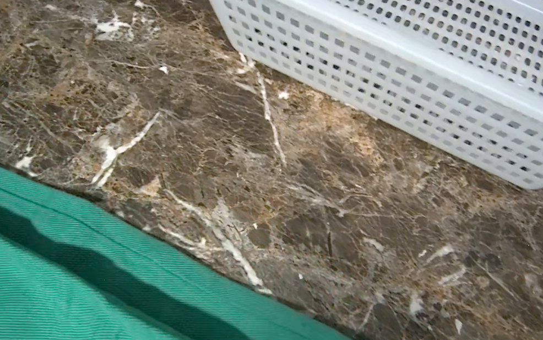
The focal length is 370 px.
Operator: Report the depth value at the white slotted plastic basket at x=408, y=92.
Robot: 237mm
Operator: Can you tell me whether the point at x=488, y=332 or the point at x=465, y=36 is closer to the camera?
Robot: The point at x=488, y=332
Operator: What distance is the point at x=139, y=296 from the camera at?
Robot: 227mm
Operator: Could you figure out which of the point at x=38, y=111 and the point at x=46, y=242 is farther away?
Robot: The point at x=38, y=111
